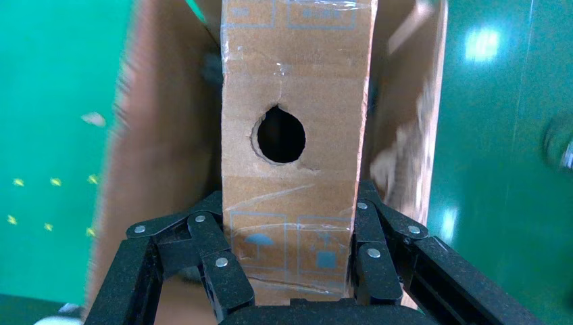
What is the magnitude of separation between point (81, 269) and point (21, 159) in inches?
7.70

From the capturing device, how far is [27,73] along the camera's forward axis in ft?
1.476

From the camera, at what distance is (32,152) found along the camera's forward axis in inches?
17.89

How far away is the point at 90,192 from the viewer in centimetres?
46.0

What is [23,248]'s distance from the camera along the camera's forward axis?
466 millimetres

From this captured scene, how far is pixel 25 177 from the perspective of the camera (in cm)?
45.7

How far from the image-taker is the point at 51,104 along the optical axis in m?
0.451

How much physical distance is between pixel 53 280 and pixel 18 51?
1.187 feet

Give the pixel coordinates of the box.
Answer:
[293, 88]

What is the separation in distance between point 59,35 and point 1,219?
0.990 ft

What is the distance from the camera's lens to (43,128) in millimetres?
452

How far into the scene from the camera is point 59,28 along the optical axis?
17.63 inches

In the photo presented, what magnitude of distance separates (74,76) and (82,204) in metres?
0.200

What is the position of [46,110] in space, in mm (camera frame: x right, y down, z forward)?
(-374, -86, 451)

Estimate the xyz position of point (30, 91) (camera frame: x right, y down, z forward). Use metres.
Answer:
(-0.398, -0.114, 0.450)
